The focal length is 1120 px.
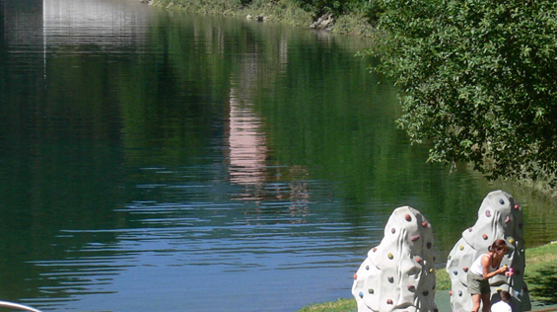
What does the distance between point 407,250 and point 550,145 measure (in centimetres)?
510

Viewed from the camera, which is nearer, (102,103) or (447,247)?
(447,247)

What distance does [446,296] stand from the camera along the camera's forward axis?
69.4 ft

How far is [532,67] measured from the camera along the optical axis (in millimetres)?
18622

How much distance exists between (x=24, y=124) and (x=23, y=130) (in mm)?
1386

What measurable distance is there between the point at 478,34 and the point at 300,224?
12359 millimetres

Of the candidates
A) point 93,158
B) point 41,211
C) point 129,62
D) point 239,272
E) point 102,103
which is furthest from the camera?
point 129,62

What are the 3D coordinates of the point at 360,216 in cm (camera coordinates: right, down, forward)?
(230, 170, 3132)

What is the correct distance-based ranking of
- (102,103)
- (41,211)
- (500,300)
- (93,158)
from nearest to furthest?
(500,300) → (41,211) → (93,158) → (102,103)

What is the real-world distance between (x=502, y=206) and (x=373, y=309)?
2.68 metres

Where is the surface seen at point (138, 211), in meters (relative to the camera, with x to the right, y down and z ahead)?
(-3.89, 1.56, 31.60)

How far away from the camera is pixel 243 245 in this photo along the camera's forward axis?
2811cm

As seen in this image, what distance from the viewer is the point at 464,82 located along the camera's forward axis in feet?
64.3

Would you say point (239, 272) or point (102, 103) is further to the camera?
point (102, 103)

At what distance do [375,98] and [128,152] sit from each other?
18314 mm

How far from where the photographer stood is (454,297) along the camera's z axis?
18.1 m

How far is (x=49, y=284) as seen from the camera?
24.4m

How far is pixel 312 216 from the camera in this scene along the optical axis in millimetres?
31287

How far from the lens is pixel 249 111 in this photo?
50381mm

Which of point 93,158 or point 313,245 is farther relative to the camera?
point 93,158

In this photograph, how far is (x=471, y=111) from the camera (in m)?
19.9

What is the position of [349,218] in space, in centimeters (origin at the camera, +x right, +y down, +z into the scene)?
(198, 174, 3109)

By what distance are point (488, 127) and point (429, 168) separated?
18661mm
